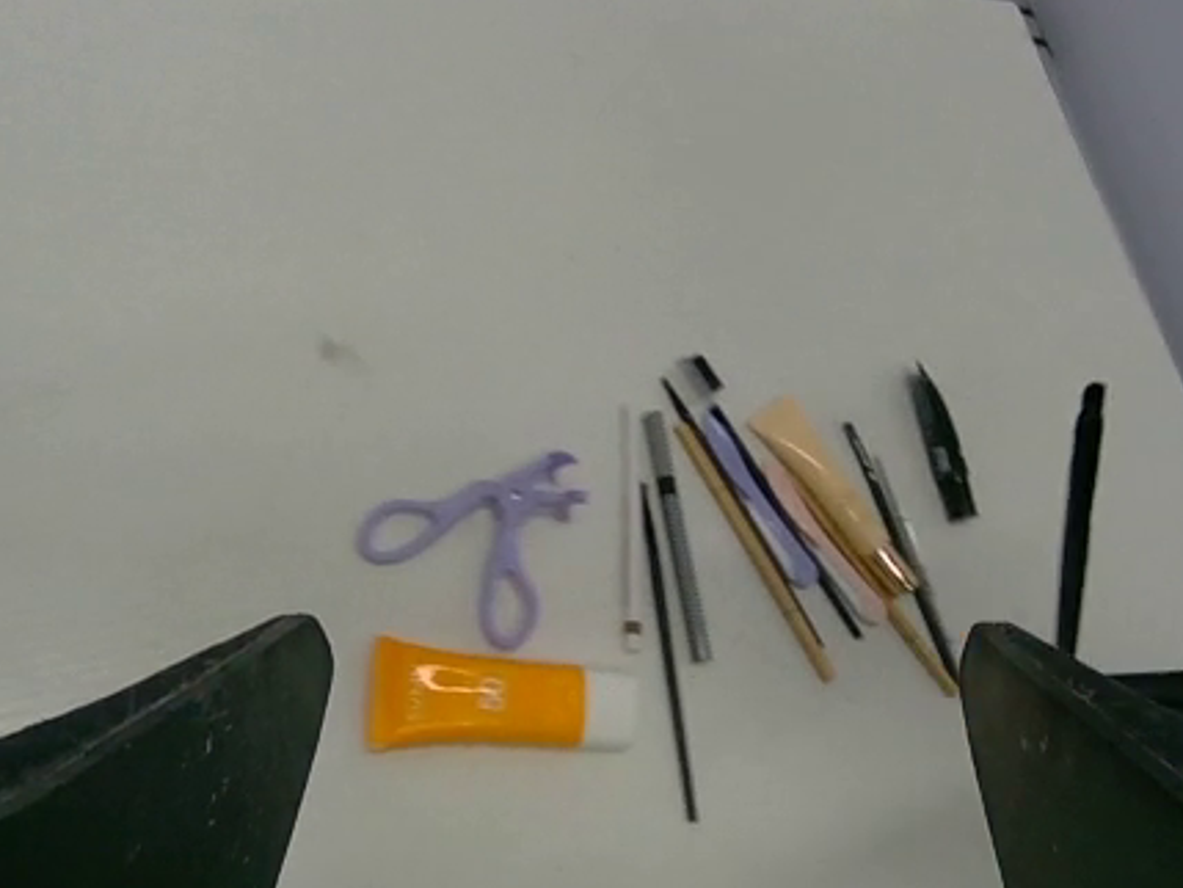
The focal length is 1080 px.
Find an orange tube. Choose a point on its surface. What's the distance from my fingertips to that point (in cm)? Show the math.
Where the fingertips would meet: at (645, 639), depth ~ 14.9 cm
Orange tube: at (434, 693), depth ~ 43.9 cm
Ahead = object depth - fingertip depth = 43.9 - 14.9 = 29.0 cm
Right of the fingertips ~ -9.6 cm
Down from the fingertips ~ 5.5 cm
Distance = sqrt(ahead**2 + right**2 + down**2) = sqrt(29.0**2 + (-9.6)**2 + 5.5**2) = 31.0 cm
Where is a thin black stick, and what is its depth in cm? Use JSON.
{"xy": [654, 561], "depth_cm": 52.6}
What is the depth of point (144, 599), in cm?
40.9
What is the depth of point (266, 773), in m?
0.13
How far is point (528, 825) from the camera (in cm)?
45.4
